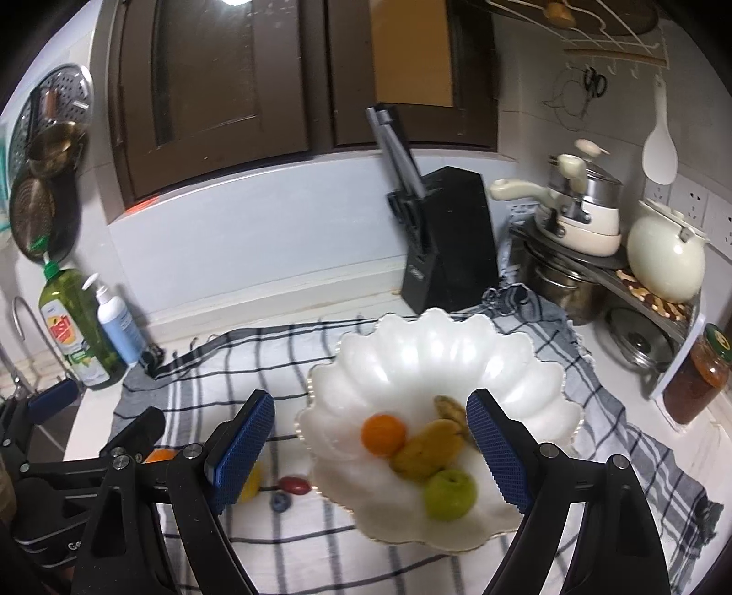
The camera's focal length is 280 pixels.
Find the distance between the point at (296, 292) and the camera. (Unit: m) Estimated at 0.478 metres.
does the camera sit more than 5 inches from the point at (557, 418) Yes.
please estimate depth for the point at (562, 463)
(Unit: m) Close to 0.062 metres.
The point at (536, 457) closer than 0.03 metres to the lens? No.
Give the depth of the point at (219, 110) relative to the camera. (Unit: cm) Maybe 31.1 centimetres.
